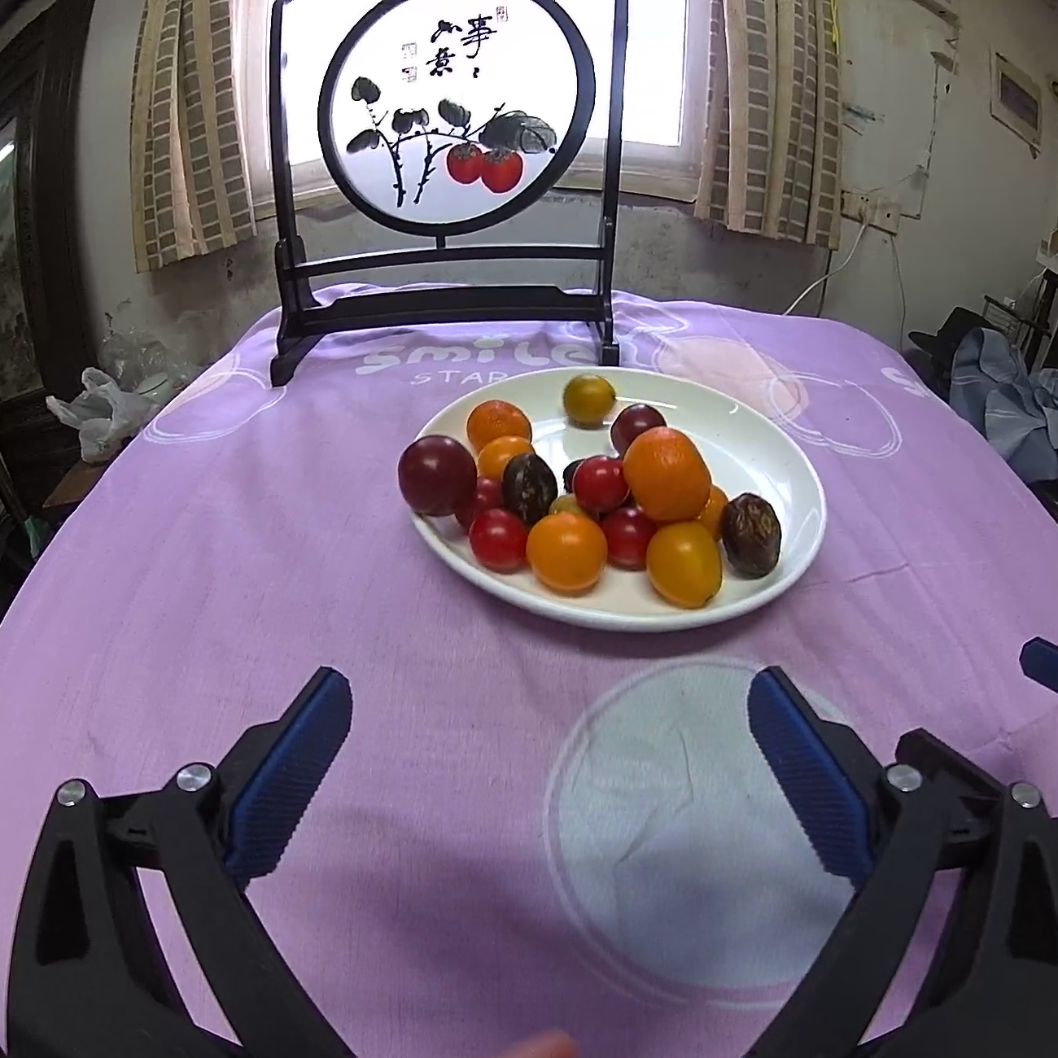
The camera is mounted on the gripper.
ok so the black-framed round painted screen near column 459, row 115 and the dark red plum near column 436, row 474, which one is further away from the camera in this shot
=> the black-framed round painted screen
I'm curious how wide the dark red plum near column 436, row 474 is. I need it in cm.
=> 3.9 cm
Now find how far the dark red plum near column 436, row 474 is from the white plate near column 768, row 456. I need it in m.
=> 0.227 m
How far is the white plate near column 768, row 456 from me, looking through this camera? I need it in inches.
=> 12.8 in
